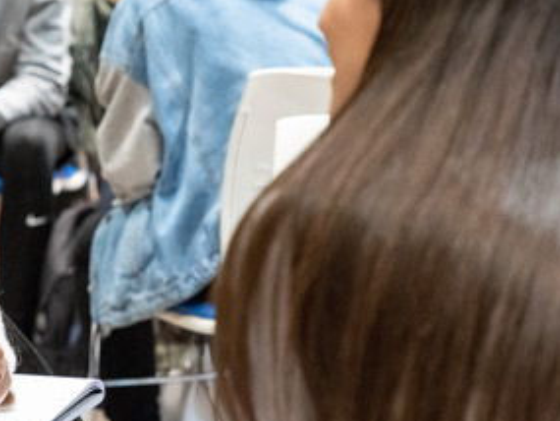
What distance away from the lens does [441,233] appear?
1.18 m

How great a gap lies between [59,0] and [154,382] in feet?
5.12

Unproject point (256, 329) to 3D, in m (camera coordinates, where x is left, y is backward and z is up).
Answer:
(0.02, -1.29, -0.09)

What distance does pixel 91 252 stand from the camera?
3669 millimetres

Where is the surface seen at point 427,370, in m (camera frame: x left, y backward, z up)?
(-0.11, -1.19, -0.12)

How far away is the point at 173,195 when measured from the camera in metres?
3.45

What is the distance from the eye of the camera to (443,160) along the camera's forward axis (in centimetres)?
122

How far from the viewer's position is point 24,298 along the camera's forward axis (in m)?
4.10

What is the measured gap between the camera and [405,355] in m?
1.19

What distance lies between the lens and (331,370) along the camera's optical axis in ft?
4.04

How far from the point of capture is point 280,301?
126cm

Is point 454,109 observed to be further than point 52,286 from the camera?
No

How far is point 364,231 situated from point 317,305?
0.07 metres

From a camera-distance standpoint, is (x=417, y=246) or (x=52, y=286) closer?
(x=417, y=246)

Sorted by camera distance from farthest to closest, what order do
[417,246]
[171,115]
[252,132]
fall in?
1. [171,115]
2. [252,132]
3. [417,246]

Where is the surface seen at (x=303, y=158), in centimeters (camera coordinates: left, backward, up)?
(-2, -128, 4)

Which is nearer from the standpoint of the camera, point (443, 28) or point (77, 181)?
point (443, 28)

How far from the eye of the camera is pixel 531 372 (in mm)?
1170

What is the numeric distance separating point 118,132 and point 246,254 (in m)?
2.29

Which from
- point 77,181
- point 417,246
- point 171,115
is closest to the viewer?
point 417,246

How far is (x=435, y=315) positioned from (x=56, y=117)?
10.8 feet

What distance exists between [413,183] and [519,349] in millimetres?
141

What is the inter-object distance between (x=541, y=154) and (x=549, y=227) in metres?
0.07
